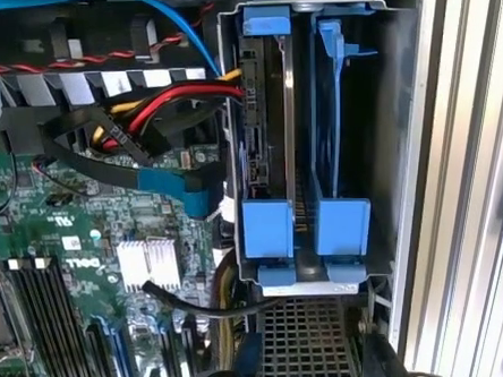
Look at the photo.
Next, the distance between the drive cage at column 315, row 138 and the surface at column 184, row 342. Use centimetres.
24.4 centimetres.
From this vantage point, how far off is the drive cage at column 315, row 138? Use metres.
0.219 metres.
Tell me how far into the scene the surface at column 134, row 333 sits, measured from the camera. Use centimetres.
38.9 centimetres.
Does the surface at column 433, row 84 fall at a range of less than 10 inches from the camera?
Yes.
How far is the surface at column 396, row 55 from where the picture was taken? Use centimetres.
19.1 centimetres.
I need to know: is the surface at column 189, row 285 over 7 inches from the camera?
Yes.
